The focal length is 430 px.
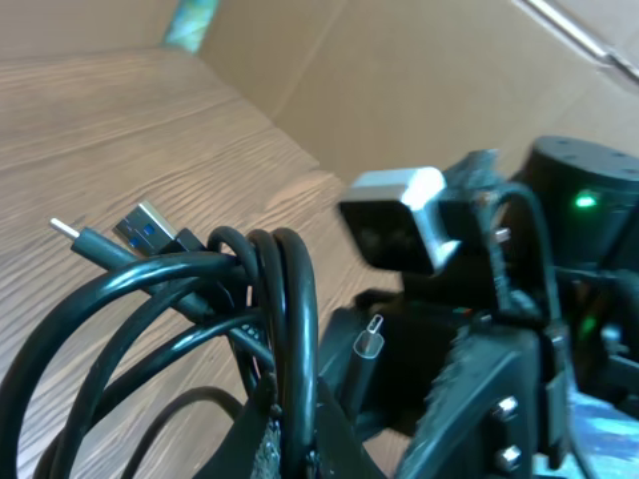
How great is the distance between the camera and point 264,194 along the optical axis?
69.4 cm

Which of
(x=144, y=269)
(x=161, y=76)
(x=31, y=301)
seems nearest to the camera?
(x=144, y=269)

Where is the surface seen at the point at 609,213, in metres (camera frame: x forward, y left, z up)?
(0.214, -0.140, 0.013)

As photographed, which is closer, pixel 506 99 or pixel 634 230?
pixel 634 230

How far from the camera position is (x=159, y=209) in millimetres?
537

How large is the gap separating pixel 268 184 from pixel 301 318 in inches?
25.73

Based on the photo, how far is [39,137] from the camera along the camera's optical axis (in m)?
0.498

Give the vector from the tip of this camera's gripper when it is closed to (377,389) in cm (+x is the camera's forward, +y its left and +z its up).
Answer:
(12.0, -3.4, -4.0)

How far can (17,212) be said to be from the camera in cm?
42.1

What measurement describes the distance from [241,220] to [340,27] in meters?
0.396

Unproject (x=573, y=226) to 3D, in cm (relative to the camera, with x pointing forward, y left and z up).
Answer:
(21.9, -12.5, 0.6)

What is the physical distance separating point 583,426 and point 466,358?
98.9 cm

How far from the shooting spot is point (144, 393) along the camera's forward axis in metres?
0.381

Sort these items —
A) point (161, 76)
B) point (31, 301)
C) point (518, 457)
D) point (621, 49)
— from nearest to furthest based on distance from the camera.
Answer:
point (518, 457) → point (31, 301) → point (621, 49) → point (161, 76)

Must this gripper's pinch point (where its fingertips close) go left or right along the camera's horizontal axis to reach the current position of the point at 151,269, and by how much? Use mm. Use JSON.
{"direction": "left", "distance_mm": 30}

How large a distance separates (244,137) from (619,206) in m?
0.648

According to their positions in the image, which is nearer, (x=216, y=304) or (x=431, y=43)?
(x=216, y=304)

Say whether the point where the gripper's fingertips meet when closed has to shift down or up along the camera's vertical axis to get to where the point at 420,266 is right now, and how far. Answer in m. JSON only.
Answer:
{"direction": "up", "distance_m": 0.022}

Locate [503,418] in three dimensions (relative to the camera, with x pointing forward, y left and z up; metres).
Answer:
(0.152, -0.064, -0.062)

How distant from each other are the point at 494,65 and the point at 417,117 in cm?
14.2

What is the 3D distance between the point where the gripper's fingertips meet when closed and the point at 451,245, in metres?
0.106

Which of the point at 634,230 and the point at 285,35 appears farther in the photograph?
the point at 285,35

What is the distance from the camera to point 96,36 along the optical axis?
0.661m

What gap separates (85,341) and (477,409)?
35.4cm

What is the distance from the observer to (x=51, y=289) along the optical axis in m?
0.391

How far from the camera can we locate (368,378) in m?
0.193

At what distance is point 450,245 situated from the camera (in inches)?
7.00
